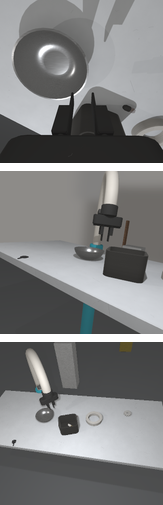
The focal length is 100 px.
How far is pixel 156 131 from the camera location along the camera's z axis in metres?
0.304

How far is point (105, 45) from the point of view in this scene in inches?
7.19

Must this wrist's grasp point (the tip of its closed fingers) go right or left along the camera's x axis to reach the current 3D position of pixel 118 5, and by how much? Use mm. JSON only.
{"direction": "right", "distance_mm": 57}

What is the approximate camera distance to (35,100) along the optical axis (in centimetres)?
25.9

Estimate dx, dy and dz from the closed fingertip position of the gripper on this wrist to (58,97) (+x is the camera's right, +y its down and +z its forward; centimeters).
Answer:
(-5.0, 0.9, 6.3)

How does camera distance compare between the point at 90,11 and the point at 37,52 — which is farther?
the point at 37,52

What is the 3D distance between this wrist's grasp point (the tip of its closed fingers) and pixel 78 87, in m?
0.054

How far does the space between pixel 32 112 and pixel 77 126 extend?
0.148 meters

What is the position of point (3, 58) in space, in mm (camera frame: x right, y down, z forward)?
(-163, -48, 203)

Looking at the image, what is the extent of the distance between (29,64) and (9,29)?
0.069 m

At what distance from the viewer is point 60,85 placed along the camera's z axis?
8.48 inches

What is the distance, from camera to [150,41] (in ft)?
0.577

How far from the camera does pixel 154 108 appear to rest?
0.257 m

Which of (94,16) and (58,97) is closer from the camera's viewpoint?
(94,16)

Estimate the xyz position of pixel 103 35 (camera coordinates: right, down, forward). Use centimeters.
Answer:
(4.0, -8.3, 17.4)

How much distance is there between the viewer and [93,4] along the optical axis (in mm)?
152

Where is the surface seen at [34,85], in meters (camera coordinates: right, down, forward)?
(-0.097, 0.008, 0.199)

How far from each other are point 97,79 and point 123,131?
139 mm

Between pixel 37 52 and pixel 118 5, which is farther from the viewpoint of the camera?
pixel 37 52

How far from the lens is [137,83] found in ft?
0.724

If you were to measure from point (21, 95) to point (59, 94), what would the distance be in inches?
4.73

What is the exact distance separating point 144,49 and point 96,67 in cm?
9.6

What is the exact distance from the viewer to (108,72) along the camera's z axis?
0.688ft

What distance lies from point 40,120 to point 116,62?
0.276 metres
